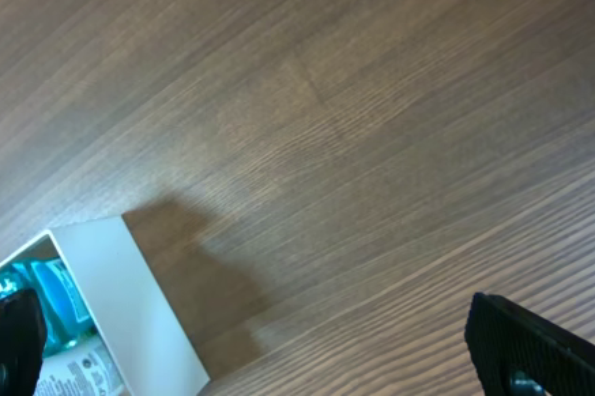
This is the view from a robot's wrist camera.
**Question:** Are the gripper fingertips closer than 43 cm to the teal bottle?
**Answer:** yep

